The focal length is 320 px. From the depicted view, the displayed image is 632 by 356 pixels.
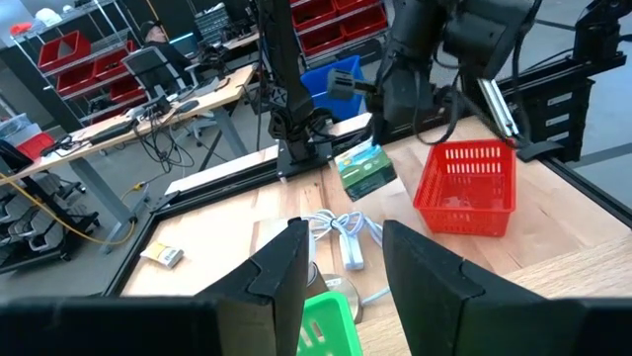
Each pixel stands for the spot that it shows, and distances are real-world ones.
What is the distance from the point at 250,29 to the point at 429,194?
4.331 meters

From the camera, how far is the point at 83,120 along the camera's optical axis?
14.672ft

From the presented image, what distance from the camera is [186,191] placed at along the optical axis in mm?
770

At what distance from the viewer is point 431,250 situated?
80mm

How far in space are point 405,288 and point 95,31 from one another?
17.449 feet

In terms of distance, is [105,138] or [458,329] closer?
[458,329]

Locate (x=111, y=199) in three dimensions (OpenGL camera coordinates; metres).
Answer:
(-1.710, -0.152, -2.613)

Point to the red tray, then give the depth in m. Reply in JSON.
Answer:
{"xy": [463, 187], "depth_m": 0.484}

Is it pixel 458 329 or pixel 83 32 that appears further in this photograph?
pixel 83 32

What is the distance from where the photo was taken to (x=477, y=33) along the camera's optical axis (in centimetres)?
32.3

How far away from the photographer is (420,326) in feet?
0.253

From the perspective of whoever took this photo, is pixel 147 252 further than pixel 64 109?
No

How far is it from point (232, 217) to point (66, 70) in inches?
194.05

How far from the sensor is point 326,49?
4501 mm

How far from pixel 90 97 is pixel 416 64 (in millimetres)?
5307

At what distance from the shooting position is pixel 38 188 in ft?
7.614

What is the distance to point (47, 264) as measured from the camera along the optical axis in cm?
257.0

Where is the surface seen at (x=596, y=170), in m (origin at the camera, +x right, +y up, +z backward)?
(1.349, 0.050, -1.533)
